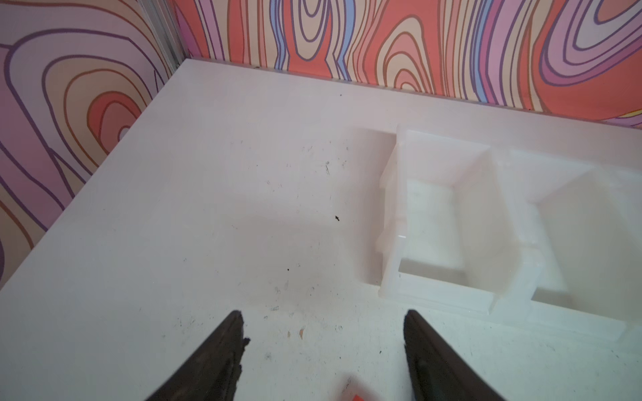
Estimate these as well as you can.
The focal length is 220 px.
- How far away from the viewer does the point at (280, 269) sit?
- Close to 25.4 centimetres.
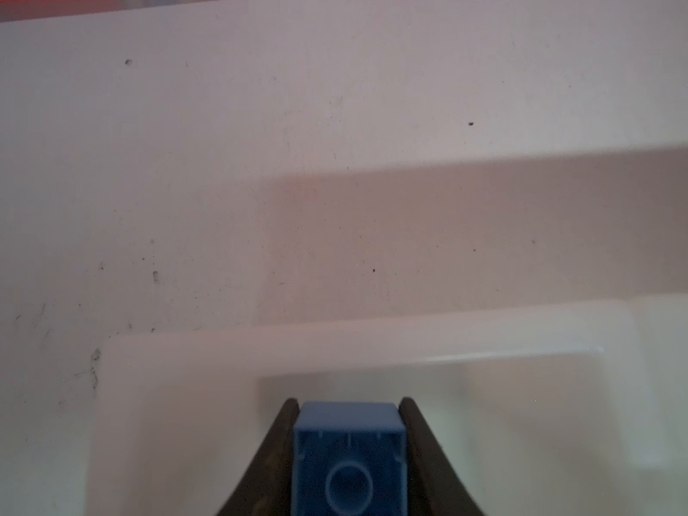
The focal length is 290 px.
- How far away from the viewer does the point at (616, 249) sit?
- Close to 14.4 centimetres.
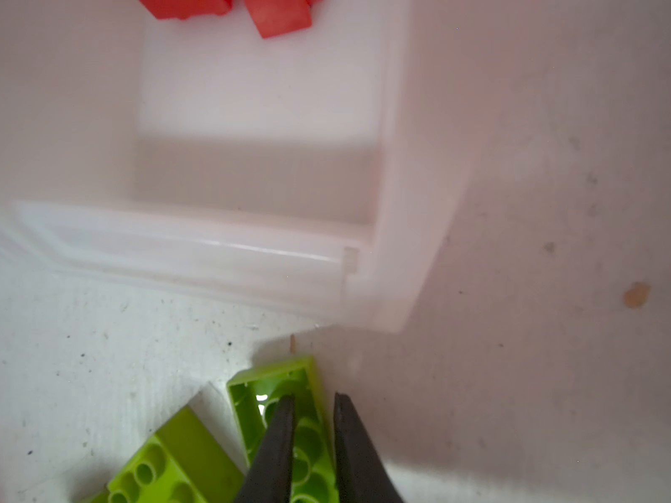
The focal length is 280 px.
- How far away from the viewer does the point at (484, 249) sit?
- Close to 9.8 centimetres.
